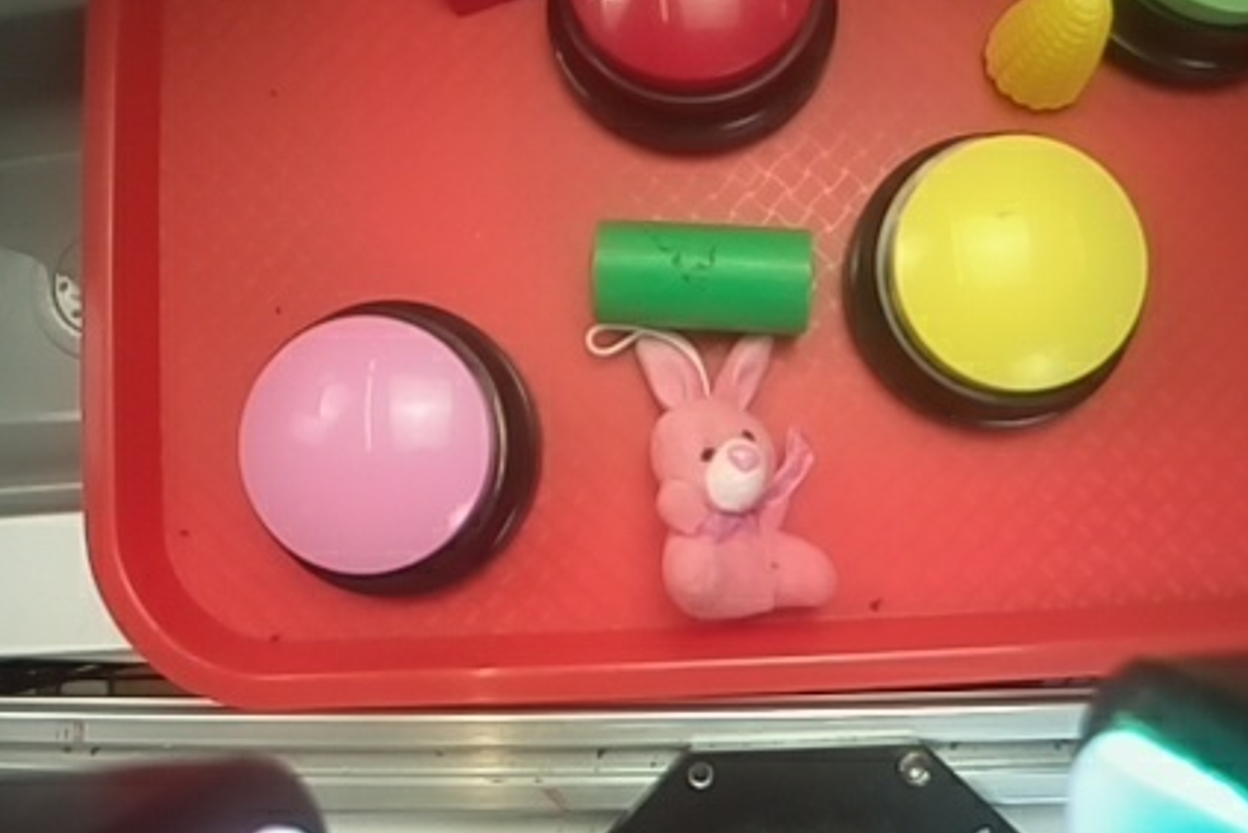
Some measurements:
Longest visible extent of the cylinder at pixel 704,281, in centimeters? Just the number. 6.2
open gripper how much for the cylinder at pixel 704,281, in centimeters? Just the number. 3.0
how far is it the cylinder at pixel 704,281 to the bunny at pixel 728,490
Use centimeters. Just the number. 5.9
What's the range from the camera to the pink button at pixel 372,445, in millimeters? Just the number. 261
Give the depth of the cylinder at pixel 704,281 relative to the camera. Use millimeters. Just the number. 271
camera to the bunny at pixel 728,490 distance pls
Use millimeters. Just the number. 266
